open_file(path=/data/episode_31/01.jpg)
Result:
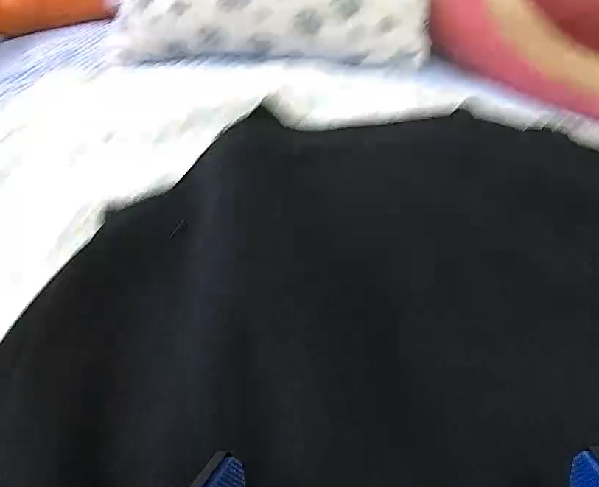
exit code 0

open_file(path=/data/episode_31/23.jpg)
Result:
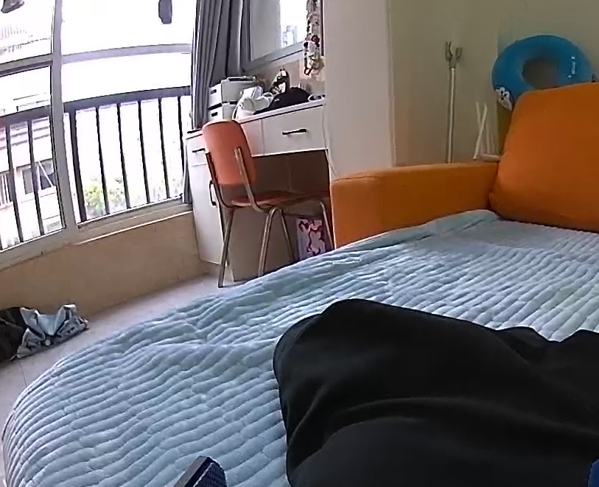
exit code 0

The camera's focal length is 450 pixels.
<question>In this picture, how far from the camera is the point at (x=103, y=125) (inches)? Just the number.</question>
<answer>91.1</answer>
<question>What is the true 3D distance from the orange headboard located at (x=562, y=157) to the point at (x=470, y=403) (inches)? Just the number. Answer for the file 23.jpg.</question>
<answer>35.8</answer>
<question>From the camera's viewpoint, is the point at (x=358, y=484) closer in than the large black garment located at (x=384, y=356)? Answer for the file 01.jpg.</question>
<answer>yes</answer>
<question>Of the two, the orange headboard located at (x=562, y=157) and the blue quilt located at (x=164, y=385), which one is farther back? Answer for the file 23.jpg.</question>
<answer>orange headboard</answer>
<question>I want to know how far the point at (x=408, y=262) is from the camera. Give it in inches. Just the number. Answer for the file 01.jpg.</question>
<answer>8.2</answer>
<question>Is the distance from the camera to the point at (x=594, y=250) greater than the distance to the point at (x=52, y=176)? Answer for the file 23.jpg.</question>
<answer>no</answer>
